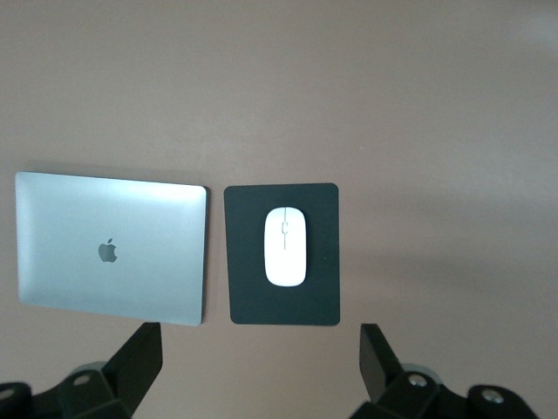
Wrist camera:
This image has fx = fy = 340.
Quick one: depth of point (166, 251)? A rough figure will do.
Approximately 498 mm

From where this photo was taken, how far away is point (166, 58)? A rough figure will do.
Approximately 475 mm

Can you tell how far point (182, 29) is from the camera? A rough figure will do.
Approximately 469 mm

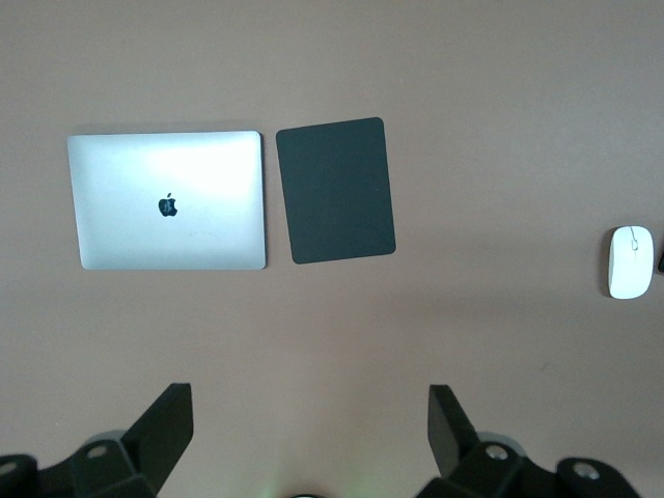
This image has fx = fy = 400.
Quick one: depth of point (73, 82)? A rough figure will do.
Approximately 611 mm

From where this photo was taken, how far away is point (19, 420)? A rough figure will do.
Approximately 706 mm

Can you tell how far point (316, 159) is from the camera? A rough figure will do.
Approximately 612 mm

